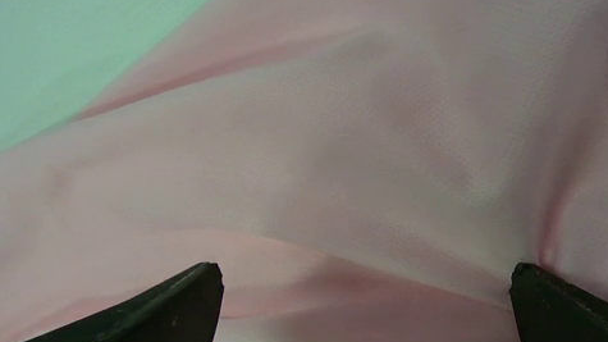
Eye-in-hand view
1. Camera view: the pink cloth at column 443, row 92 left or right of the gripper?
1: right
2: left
1
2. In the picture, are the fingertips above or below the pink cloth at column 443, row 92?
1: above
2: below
2
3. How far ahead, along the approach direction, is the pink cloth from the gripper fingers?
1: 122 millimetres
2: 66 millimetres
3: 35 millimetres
3
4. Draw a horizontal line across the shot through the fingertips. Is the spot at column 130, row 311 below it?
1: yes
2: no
1
